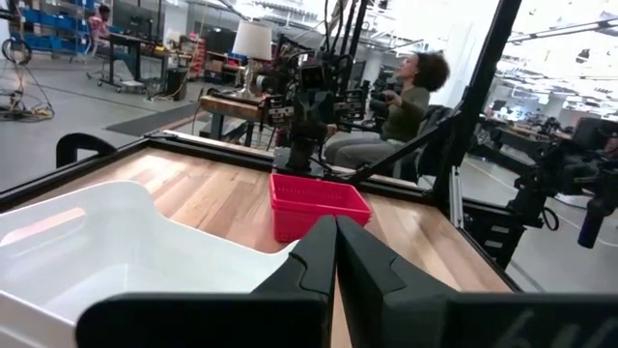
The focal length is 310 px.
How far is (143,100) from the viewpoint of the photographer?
4805mm

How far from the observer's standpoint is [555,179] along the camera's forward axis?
0.747 m

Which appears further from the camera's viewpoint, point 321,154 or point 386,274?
point 321,154

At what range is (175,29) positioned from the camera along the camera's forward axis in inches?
190.15

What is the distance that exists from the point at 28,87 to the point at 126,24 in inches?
65.81

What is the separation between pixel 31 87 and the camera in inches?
159.52

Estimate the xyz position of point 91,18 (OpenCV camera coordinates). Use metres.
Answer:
(-3.458, -2.483, 4.861)

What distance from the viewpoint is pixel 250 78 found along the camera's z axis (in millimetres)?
2064

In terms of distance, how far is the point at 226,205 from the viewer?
547 millimetres

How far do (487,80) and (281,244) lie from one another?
57.1 centimetres

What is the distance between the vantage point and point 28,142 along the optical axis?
268.2 cm

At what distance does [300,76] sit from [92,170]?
43.1cm

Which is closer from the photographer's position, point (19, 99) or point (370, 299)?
point (370, 299)

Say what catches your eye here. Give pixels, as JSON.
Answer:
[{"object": "person", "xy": [406, 97]}]

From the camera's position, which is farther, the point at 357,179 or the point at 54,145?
the point at 54,145

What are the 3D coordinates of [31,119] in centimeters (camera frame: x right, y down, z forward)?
(-288.9, -59.3, 319.3)

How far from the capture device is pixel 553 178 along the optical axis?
74.7 centimetres

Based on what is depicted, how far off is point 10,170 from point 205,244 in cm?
278.4
